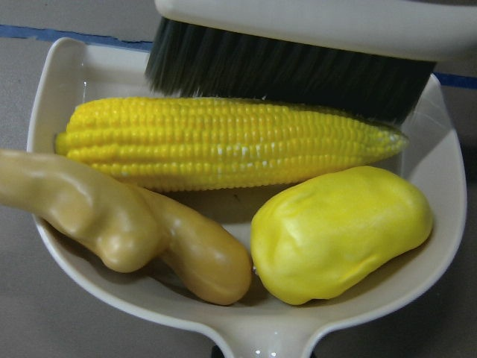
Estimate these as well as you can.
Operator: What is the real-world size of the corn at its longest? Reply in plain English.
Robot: It's about 18.6 cm long.
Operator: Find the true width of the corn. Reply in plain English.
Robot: Around 4.5 cm across.
